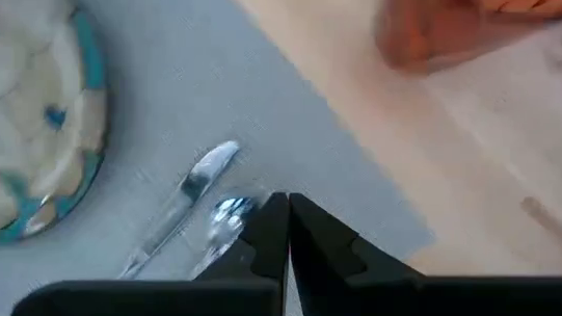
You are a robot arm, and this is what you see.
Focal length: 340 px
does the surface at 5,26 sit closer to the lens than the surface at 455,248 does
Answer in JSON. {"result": false}
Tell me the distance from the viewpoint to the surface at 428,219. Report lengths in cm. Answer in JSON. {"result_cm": 22.4}
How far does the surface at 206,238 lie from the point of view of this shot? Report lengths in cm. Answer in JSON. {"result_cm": 23.7}
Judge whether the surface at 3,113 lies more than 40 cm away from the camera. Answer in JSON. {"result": false}
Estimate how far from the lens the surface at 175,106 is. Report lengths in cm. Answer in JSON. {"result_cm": 24.2}
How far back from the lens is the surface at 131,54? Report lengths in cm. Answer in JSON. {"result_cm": 24.6}
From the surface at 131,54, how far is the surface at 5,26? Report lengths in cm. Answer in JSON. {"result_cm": 11.6}
